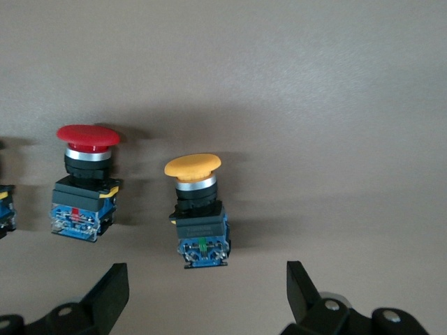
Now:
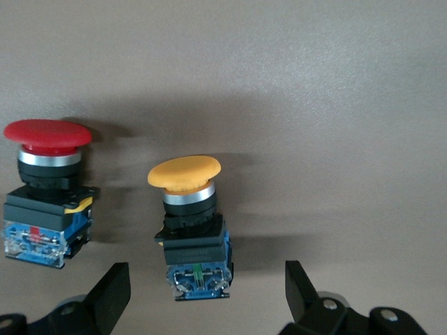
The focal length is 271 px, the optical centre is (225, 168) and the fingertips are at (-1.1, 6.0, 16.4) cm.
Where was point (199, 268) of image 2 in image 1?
[203, 241]
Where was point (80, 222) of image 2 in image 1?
[108, 206]
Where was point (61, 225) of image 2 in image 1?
[97, 206]
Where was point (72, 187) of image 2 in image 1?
[104, 177]
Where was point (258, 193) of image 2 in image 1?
[250, 184]
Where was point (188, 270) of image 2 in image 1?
[194, 243]
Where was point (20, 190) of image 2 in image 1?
[64, 180]
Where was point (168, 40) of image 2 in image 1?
[180, 64]
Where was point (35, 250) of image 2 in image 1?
[75, 227]
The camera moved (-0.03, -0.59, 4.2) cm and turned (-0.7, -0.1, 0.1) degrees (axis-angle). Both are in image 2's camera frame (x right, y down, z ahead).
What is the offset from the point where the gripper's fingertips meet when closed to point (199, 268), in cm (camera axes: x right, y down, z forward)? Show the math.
Same point in image 1: (203, 241)
Lens distortion: small
Corrected for the turn = (203, 241) rotated by (0.7, 0.1, -0.1) degrees = (204, 237)
Shift in y = 237 − 268 = -31 px
Pixels from centre = 237 − 168 = 69 px
Depth = (focal length × move down − pixels from centre × move ahead) / shift = (271 × (-0.59) − 69 × 4.2) / (-31) = (-159.89 − 289.8) / (-31) = -449.69 / (-31) = 14.5 cm
Right of the camera = (x − centre x) × depth / focal length = (199 − 225) × 14.5 / 271 = -1.4 cm
Down from the camera = (y − centre y) × depth / focal length = (268 − 168) × 14.5 / 271 = 5.4 cm
Offset = (right, down, depth) − fingertips = (-1.4, 5.4, 14.5) − (-1.1, 6.0, 16.4) = (-0.3, -0.6, -1.9) cm
Would the fingertips close on that exact spot? yes
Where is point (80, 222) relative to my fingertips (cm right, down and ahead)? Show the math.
Same point in image 1: (108, 206)
Lens distortion: small
Corrected for the turn = (108, 206) rotated by (0.7, 0.1, -0.1) degrees = (109, 203)
Shift in x = 109 − 80 = 29 px
Pixels from centre = 109 − 225 = -116 px
Depth = (focal length × move right − pixels from centre × move ahead) / shift = (271 × (-0.03) − (-116) × 4.2) / 29 = (-8.13 − (-487.2)) / 29 = 479.07 / 29 = 16.5 cm
Right of the camera = (x − centre x) × depth / focal length = (80 − 225) × 16.5 / 271 = -8.8 cm
Down from the camera = (y − centre y) × depth / focal length = (222 − 168) × 16.5 / 271 = 3.3 cm
Offset = (right, down, depth) − fingertips = (-8.8, 3.3, 16.5) − (-1.1, 6.0, 16.4) = (-7.7, -2.7, 0.1) cm
Would the fingertips close on that exact spot? no
